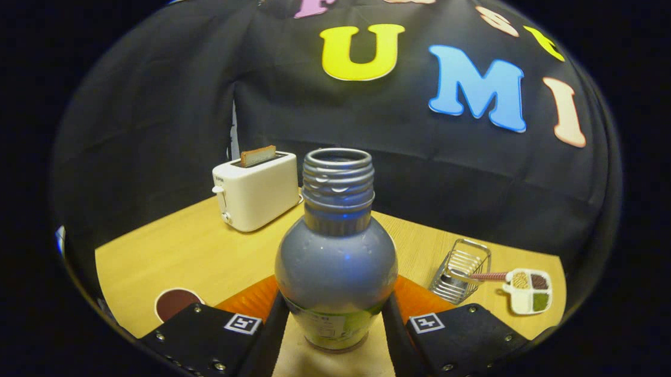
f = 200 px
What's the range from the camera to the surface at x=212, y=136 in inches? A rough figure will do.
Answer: The surface at x=212, y=136 sits about 33 inches away.
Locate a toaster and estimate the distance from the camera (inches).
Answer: x=255, y=191, 17 inches
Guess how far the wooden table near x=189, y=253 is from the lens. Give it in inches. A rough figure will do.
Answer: About 14 inches from the camera.
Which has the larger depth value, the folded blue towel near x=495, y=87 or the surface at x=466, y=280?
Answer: No folded blue towel in view, so I can't say.
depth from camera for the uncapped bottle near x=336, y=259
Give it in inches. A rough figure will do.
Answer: 3 inches, roughly.
